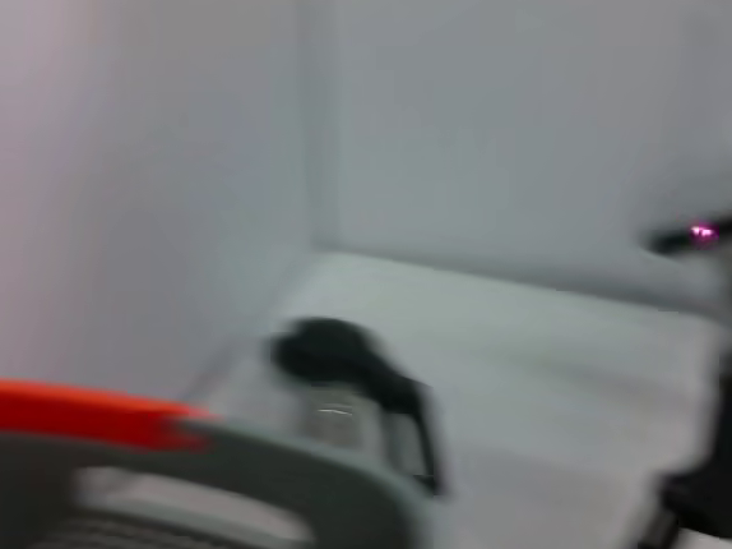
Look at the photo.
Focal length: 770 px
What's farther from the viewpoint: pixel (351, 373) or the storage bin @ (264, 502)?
pixel (351, 373)
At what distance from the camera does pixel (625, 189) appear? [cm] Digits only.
85.2
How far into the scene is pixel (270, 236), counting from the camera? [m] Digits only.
0.844
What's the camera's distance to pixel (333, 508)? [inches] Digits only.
13.2
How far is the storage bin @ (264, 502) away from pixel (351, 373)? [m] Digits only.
0.180
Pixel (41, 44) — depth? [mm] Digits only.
469
